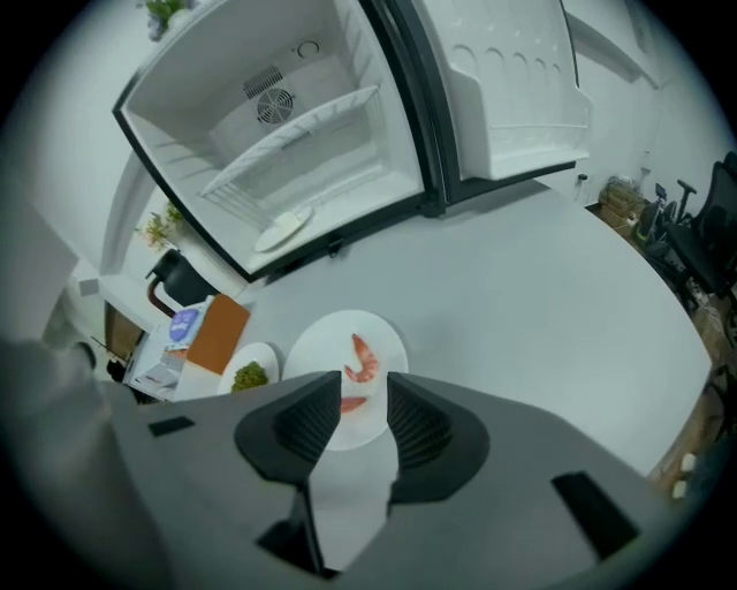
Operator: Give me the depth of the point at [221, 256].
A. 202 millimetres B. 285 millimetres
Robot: B.
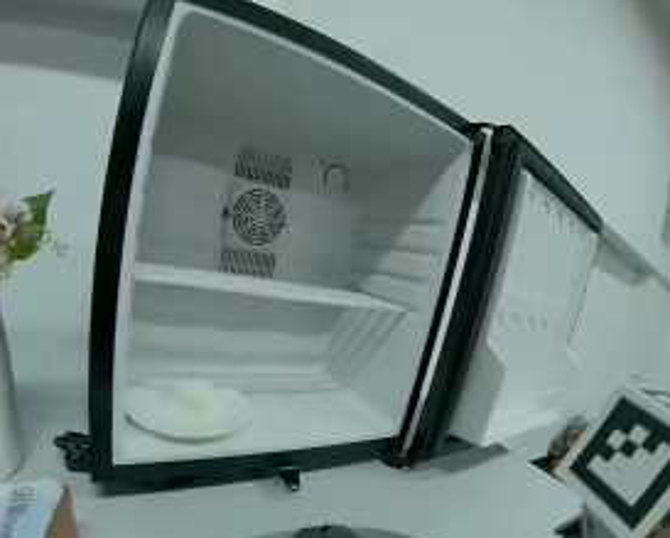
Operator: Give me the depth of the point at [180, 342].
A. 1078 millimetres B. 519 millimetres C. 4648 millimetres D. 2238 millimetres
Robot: B.
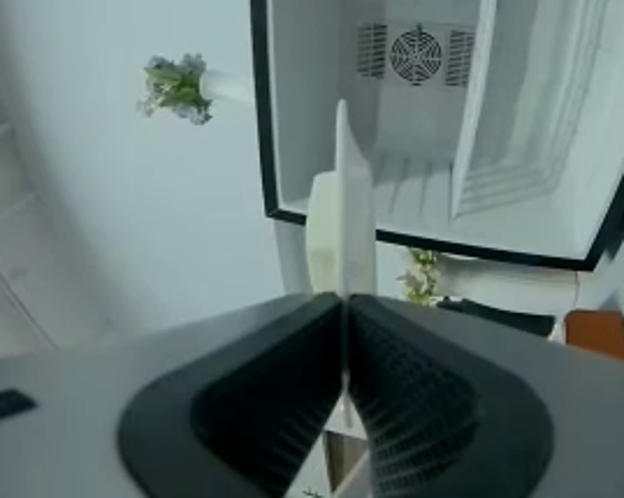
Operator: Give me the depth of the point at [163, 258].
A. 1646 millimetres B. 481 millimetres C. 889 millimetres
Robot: A.
